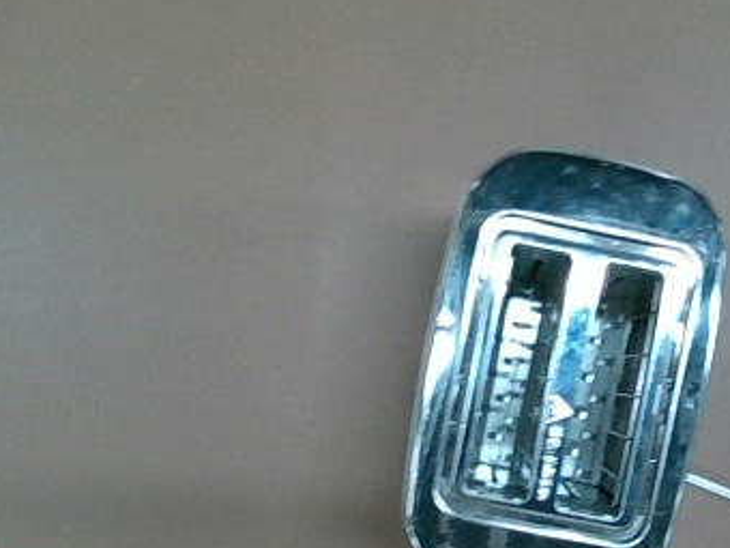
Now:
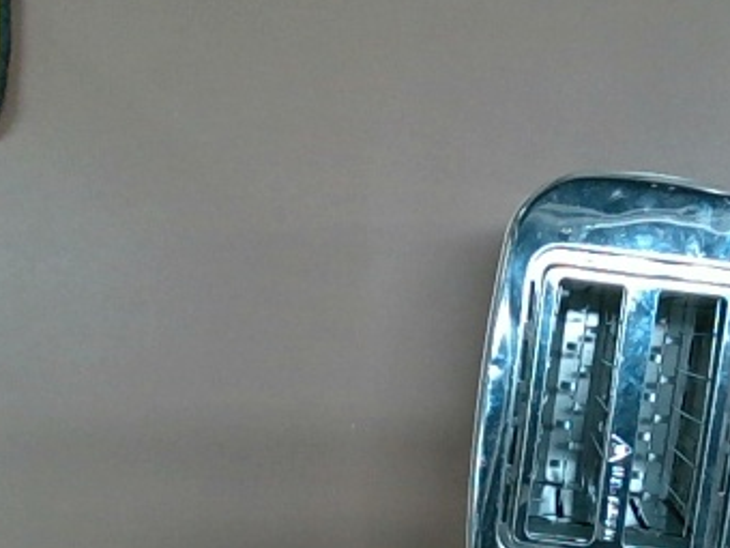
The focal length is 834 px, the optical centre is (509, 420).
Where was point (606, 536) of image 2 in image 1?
[540, 496]
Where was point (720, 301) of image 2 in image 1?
[659, 280]
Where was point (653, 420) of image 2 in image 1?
[590, 399]
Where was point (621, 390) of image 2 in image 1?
[563, 354]
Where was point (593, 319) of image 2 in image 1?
[538, 302]
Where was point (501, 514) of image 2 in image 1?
[441, 469]
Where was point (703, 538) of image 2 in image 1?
[634, 501]
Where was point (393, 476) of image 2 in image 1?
[330, 450]
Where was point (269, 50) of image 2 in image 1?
[236, 25]
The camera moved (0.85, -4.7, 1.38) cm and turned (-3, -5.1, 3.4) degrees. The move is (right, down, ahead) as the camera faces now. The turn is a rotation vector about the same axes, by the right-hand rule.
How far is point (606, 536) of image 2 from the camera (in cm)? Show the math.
Same point in image 1: (540, 496)
Lens distortion: small
Corrected for the turn = (540, 496) rotated by (3, 5.1, -3.4) degrees = (618, 448)
Parallax in y = 448 - 536 = -88 px
Pixels from centre = 448 - 420 = 28 px
Depth = (focal length * move down - pixels from centre * move ahead) / parallax = (834 * (-4.7) - 28 * 1.38) / (-88) = (-3919.8 - 38.64) / (-88) = -3958.44 / (-88) = 45.0 cm
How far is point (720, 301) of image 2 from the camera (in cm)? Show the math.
Same point in image 1: (659, 280)
Lens distortion: small
Corrected for the turn = (659, 280) rotated by (3, 5.1, -3.4) degrees = (729, 220)
Parallax in y = 220 - 301 = -81 px
Pixels from centre = 220 - 420 = -200 px
Depth = (focal length * move down - pixels from centre * move ahead) / parallax = (834 * (-4.7) - (-200) * 1.38) / (-81) = (-3919.8 - (-276)) / (-81) = -3643.8 / (-81) = 45.0 cm
